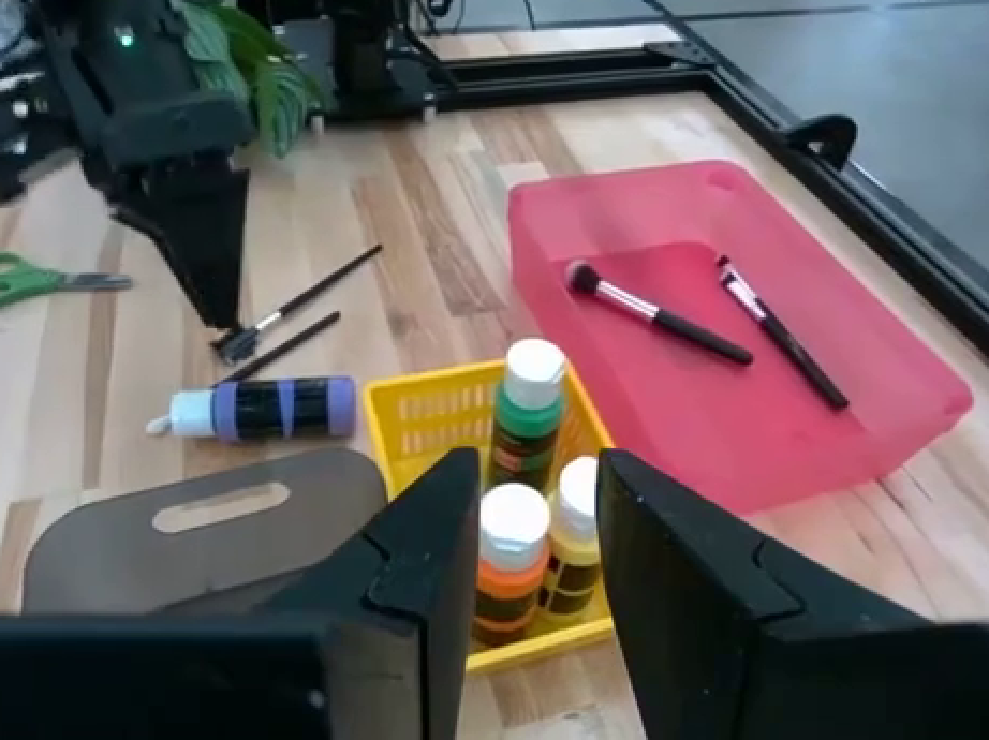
> The gripper must shift which way to line up with the red tray located at (728,425), left or right?
right
> Is the fingertip distance to the white cap located at (513,513) shorter than 330 mm? (Y/N)
Y
> How deep is the bottle located at (528,400) relative to the fingertips, in the gripper's pointing direction, in millimeters?
198
> Is the closest approach of the TCP's axis to the bottle located at (528,400) within 41 mm? (Y/N)
N
